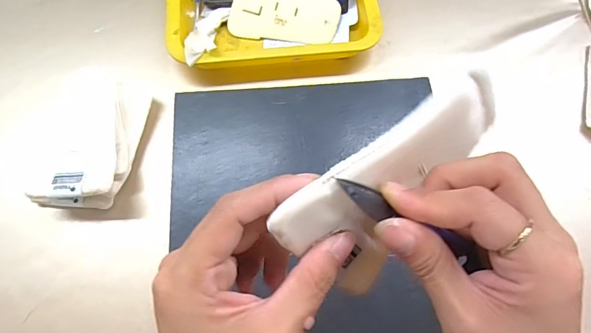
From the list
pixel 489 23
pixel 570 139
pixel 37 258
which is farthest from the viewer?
pixel 489 23

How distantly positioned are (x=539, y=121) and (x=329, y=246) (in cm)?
42.4

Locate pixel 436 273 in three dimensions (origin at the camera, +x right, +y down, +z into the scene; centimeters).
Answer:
(6.1, 4.6, 17.5)

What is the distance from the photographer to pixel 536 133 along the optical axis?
0.483m

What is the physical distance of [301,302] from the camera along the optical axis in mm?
177

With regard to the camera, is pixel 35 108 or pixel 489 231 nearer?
pixel 489 231

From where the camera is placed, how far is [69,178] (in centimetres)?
40.2

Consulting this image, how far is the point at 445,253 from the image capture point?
0.578 feet

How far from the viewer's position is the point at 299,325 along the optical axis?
0.175 metres

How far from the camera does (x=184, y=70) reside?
0.495m

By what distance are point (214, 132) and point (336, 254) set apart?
28.9 centimetres

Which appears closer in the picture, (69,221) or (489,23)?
(69,221)

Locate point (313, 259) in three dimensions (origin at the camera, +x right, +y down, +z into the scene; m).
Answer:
(0.008, 0.042, 0.184)

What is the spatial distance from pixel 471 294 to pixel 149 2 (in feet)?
1.677

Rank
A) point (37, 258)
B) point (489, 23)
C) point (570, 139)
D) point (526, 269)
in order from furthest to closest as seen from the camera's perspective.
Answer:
point (489, 23), point (570, 139), point (37, 258), point (526, 269)

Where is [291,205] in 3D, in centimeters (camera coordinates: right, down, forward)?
(-0.1, 1.7, 17.4)

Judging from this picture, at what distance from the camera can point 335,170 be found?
0.583 ft

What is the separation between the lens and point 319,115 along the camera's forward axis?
445 millimetres

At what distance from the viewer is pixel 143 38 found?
0.500 metres

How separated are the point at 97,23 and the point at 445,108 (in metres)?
0.488

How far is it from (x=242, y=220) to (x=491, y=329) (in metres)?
0.113

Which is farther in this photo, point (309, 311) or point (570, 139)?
point (570, 139)

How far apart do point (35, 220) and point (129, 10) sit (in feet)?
0.914
